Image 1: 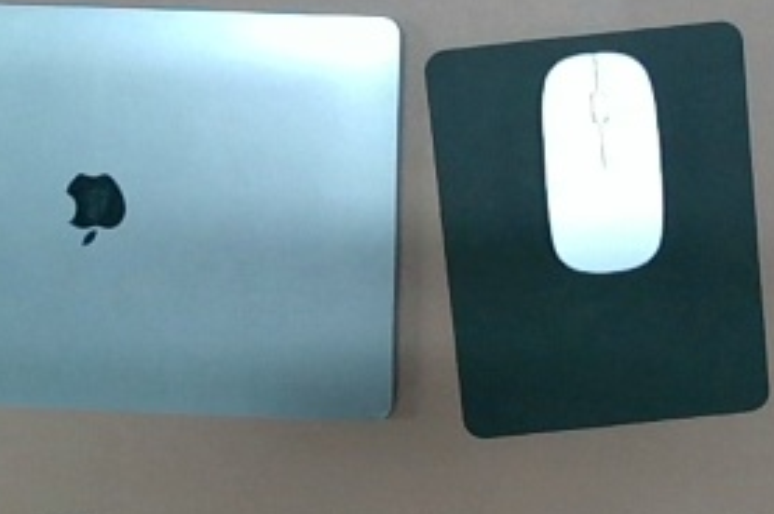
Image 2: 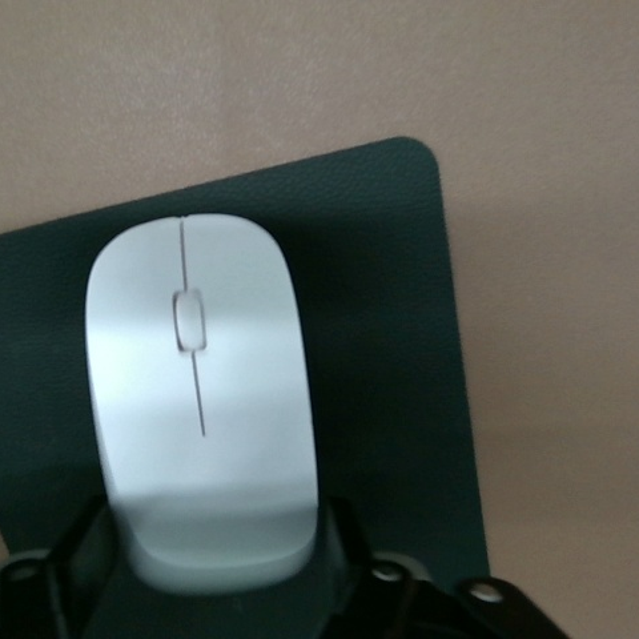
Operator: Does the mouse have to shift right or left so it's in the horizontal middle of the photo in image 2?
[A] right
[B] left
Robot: A
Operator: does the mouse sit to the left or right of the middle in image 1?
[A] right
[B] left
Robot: A
